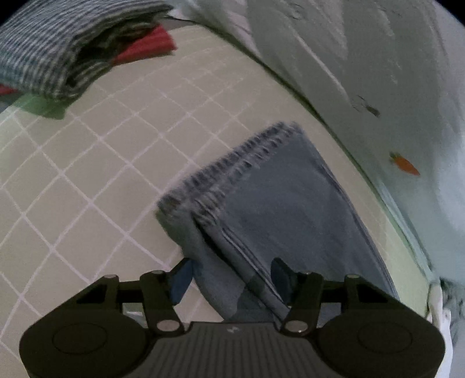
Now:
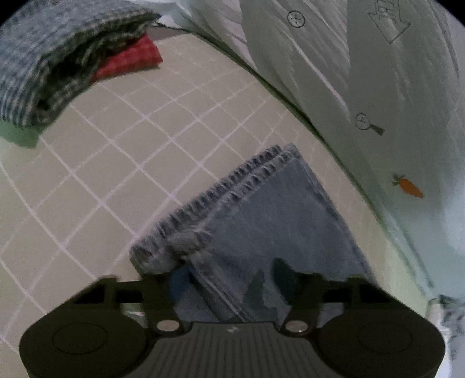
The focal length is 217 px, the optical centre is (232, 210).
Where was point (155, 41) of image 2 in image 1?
[168, 31]
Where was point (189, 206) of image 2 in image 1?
[206, 169]
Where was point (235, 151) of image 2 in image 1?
[245, 126]
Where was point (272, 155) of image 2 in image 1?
[277, 130]
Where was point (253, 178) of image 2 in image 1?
[262, 149]
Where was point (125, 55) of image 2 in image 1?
[142, 41]
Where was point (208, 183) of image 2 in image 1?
[222, 151]
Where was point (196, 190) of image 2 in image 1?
[213, 156]
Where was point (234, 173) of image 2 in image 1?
[245, 144]
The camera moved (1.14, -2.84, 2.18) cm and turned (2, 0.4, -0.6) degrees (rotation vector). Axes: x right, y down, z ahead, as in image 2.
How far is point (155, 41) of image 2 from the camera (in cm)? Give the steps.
In image 1: (168, 31)
Lens distortion: too large to triangulate
Depth ≈ 24.8 cm
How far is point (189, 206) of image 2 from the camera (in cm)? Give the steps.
In image 1: (206, 169)
Lens distortion: small
Without the rotation = (206, 169) rotated by (-2, -0.4, 0.6) degrees = (205, 176)
Parallax in y = 176 - 206 = -30 px
Pixels from centre = 176 - 210 = -34 px
Depth = (focal length * move down - pixels from centre * move ahead) / parallax = (217 * (-2.84) - (-34) * 2.18) / (-30) = (-616.28 - (-74.12)) / (-30) = -542.16 / (-30) = 18.1 cm
